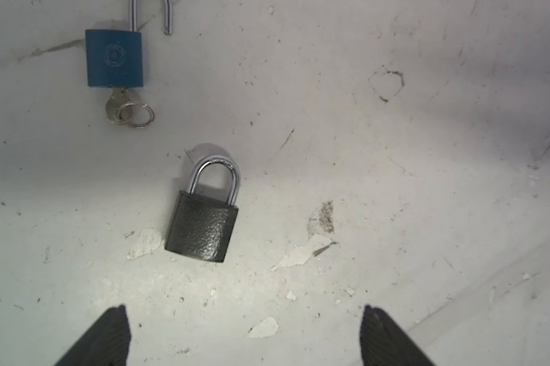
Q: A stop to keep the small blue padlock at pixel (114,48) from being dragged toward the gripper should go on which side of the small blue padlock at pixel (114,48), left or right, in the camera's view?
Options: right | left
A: right
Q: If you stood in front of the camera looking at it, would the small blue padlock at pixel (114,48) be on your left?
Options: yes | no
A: no
